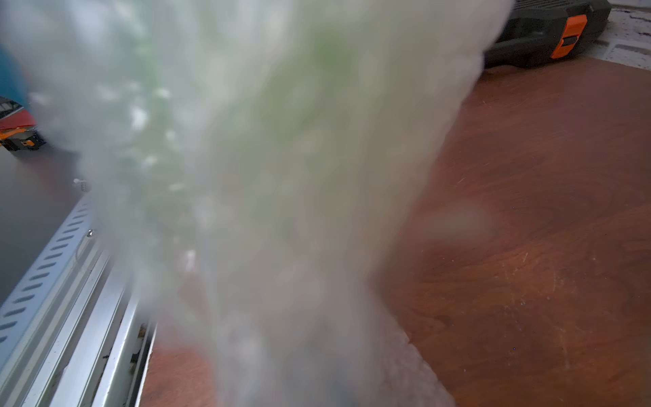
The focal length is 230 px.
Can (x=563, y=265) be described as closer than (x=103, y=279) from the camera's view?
Yes

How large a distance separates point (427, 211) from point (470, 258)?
0.05 m

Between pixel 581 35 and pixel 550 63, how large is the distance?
0.06m

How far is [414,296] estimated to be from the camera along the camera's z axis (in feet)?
0.50

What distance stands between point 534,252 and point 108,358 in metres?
0.31

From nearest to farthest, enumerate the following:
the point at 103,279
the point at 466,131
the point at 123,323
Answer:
1. the point at 123,323
2. the point at 103,279
3. the point at 466,131

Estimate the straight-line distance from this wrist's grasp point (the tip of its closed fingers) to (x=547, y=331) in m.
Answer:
0.14

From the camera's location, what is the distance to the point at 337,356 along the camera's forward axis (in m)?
0.11

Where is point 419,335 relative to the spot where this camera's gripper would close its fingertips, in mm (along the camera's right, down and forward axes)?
(62, 26, 42)

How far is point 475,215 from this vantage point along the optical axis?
0.19 meters

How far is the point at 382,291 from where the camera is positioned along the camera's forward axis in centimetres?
15.8

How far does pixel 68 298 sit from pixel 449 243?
0.32 m

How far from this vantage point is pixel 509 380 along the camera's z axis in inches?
4.65

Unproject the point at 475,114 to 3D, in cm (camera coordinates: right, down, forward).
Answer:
(20.1, -9.9, 28.5)

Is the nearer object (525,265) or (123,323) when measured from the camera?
(525,265)

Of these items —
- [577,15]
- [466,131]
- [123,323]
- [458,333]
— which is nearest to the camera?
[458,333]

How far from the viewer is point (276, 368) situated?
0.353 ft

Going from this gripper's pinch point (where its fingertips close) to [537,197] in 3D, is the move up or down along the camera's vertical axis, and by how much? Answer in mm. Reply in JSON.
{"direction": "up", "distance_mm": 53}

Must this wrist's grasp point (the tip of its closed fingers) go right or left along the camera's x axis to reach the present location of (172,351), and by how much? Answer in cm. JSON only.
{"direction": "left", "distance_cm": 9.8}

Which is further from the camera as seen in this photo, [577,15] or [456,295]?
[577,15]

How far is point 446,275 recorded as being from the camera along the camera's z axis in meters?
0.16

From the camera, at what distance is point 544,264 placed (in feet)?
0.51

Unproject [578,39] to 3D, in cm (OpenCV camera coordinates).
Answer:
(39.7, -22.4, 34.2)

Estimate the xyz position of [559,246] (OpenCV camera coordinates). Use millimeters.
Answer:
(173, 30, 160)

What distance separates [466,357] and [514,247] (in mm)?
87

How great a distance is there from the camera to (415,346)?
0.13m

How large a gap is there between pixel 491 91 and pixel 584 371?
1.049ft
